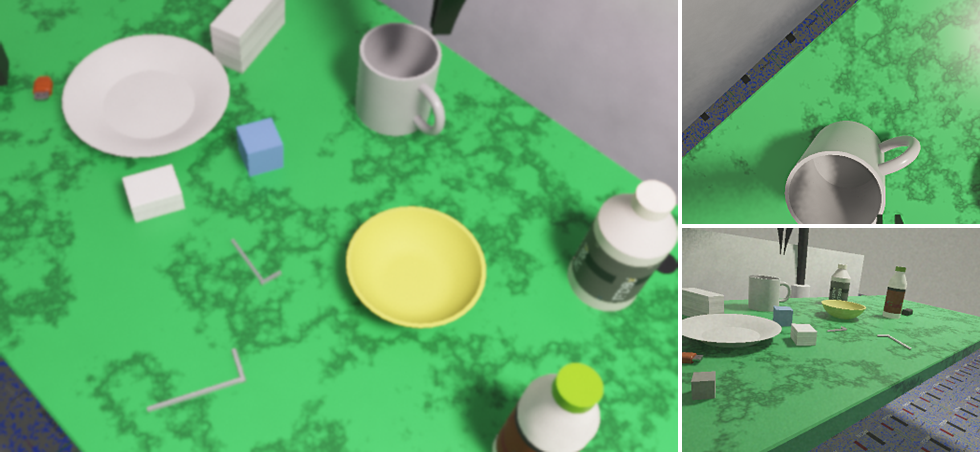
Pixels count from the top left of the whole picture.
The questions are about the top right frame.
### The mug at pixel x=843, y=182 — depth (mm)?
It's about 277 mm away.

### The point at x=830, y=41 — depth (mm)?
It's about 248 mm away.

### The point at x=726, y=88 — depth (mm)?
It's about 923 mm away.

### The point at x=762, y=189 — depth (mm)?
It's about 302 mm away.

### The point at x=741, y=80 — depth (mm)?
It's about 935 mm away.

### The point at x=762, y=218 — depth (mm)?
It's about 312 mm away.

